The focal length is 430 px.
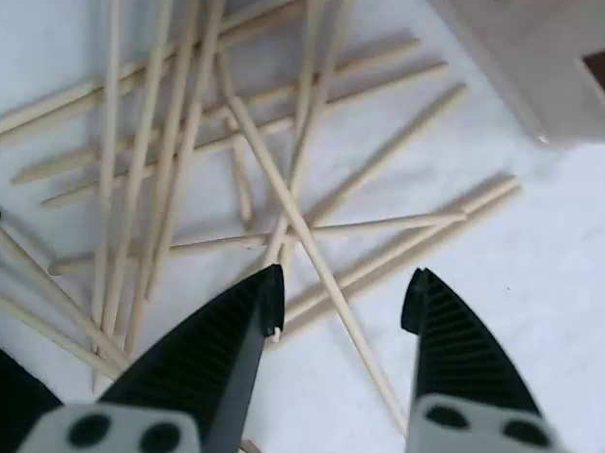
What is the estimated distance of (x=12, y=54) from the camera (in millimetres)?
194

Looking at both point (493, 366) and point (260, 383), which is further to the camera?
point (260, 383)

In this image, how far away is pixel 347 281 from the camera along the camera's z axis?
214 mm

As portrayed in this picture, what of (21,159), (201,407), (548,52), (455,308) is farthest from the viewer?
(21,159)

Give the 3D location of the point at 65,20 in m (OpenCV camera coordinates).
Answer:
(-0.103, -0.090, 0.192)

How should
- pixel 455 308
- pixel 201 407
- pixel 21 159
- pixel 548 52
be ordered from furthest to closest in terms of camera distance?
1. pixel 21 159
2. pixel 548 52
3. pixel 455 308
4. pixel 201 407

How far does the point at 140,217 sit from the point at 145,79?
6.3cm

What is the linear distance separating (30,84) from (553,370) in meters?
0.29

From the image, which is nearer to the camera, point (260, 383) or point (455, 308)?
point (455, 308)

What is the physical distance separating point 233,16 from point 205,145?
0.06 metres

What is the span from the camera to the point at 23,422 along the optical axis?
215 millimetres

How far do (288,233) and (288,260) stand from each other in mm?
13

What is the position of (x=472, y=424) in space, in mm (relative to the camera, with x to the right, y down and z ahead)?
(29, 34, 74)

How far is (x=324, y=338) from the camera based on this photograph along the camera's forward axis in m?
0.22

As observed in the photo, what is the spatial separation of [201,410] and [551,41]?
6.64 inches

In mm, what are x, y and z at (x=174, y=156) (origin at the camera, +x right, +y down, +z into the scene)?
(-59, -32, 203)

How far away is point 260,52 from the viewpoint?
19.5 centimetres

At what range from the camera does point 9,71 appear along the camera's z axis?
0.639 feet

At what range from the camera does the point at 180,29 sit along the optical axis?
0.627 ft

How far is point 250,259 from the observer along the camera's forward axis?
212 millimetres

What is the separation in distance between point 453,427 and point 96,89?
19.5 centimetres

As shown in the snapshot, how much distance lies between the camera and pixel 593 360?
0.749 feet
